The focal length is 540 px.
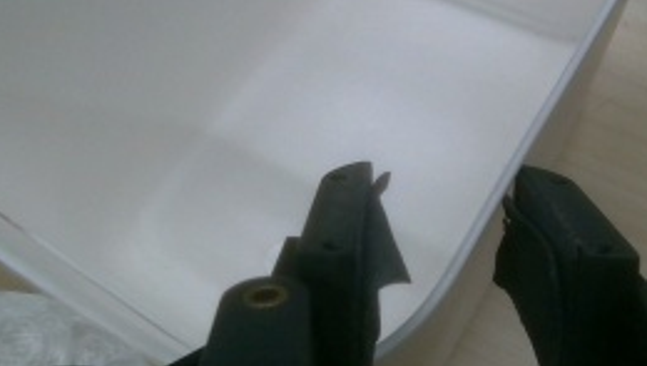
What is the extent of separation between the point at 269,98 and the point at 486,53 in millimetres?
121

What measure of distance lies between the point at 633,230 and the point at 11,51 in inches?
10.54

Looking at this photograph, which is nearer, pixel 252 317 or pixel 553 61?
pixel 252 317

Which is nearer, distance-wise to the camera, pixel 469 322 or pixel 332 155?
pixel 469 322

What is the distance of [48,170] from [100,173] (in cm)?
2.3

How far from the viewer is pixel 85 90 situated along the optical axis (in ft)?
0.809

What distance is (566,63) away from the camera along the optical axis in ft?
0.911

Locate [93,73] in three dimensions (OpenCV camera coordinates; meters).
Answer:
(-0.098, -0.047, 0.246)

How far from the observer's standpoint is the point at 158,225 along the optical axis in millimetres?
272

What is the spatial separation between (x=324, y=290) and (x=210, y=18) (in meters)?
0.235

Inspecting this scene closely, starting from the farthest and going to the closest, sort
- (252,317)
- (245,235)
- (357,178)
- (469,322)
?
(245,235)
(469,322)
(357,178)
(252,317)

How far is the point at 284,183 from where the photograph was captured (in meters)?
0.271

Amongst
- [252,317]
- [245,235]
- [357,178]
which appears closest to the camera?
[252,317]

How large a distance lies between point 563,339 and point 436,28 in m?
0.258

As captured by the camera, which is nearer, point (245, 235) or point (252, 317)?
point (252, 317)

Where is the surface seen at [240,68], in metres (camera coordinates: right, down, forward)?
(-0.044, -0.062, 0.301)

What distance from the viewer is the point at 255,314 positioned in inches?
2.65

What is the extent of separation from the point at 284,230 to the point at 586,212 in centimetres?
18.9

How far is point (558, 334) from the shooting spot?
0.072 m

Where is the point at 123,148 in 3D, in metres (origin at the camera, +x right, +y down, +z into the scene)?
(-0.093, -0.017, 0.269)

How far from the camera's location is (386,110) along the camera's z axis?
281 millimetres

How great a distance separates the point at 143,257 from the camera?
265 mm

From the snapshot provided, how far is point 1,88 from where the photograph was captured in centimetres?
22.0
